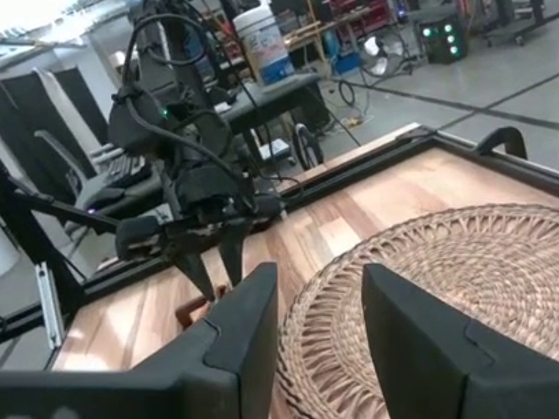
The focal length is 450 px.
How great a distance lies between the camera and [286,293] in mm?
597

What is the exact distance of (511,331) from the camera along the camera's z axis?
390mm

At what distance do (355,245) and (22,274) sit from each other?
4.06 meters

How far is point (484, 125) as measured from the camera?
3.19m

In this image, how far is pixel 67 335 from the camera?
0.74 m

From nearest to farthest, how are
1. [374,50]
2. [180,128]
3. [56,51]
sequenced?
[180,128] → [56,51] → [374,50]

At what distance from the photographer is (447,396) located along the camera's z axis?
0.213 ft

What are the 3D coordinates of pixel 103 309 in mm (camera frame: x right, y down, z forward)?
(-305, 174, 775)

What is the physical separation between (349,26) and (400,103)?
1.61 meters

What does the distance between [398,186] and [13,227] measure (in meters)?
0.66

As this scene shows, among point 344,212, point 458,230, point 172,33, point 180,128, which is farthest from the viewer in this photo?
point 344,212

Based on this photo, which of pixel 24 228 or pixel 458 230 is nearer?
pixel 458 230

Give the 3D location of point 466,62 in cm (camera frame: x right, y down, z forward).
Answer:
(202.6, -159.3, 479.9)

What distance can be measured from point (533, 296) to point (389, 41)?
5653mm

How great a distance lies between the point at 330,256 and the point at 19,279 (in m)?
3.96

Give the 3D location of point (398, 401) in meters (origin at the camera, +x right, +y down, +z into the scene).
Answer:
(0.022, 0.036, 0.084)

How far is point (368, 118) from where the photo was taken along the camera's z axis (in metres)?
4.32

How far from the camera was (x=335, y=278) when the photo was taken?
57.4 centimetres

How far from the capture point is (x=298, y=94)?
1207mm

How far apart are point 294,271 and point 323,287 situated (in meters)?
0.08

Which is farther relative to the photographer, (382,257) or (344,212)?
(344,212)

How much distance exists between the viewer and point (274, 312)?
90mm

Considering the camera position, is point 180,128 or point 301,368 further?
point 180,128
